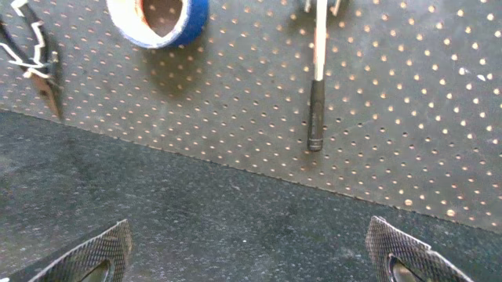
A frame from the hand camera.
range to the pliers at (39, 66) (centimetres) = 35.3
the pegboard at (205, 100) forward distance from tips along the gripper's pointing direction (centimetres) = 25.3
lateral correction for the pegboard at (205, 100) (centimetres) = left by 6.4
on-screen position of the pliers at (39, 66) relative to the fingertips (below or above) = above
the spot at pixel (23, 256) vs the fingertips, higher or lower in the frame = lower
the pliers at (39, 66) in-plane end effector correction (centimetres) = left by 29.7, up by 0.1
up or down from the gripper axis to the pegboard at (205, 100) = down
